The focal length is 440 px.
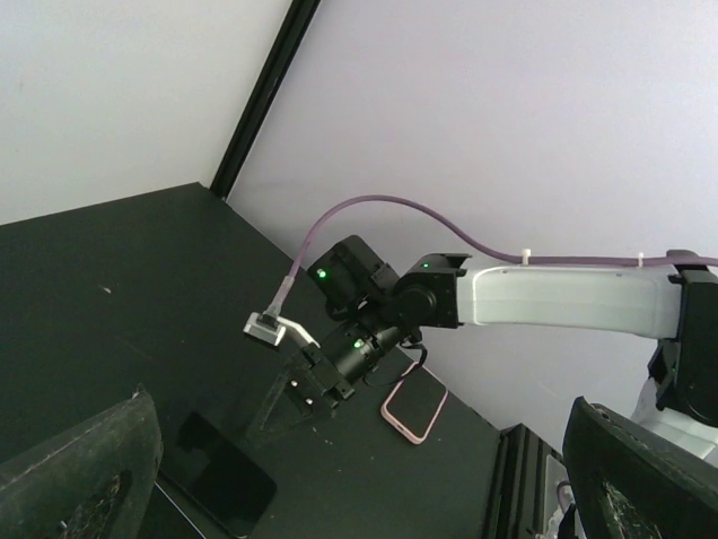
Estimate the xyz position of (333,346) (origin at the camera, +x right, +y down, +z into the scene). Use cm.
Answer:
(-2.5, 7.7, 44.7)

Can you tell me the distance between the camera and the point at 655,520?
0.068 m

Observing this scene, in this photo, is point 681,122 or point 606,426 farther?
point 681,122

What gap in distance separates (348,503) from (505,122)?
1.819 ft

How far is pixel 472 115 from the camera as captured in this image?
0.666 meters

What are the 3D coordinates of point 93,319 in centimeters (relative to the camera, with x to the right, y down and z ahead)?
(-30.3, 5.7, 50.3)

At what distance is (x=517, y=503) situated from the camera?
2.114ft

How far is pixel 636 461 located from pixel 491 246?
674 mm

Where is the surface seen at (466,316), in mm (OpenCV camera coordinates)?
(101, 44, 415)

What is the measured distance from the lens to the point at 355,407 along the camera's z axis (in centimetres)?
62.0

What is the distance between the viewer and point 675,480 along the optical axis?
6.2 cm

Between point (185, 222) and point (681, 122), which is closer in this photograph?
point (681, 122)

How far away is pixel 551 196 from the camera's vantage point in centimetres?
65.9

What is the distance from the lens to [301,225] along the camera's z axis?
2.770 feet

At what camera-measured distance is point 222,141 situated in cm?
79.3

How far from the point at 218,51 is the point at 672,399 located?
67.4 cm

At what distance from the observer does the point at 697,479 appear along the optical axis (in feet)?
0.200

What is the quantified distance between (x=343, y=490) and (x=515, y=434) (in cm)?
39.7

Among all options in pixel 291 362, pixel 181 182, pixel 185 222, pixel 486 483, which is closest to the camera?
pixel 291 362

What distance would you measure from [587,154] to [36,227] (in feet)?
2.423

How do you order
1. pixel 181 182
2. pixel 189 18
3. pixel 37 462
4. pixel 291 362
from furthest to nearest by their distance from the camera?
pixel 181 182 → pixel 189 18 → pixel 291 362 → pixel 37 462

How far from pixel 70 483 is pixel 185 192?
30.27 inches
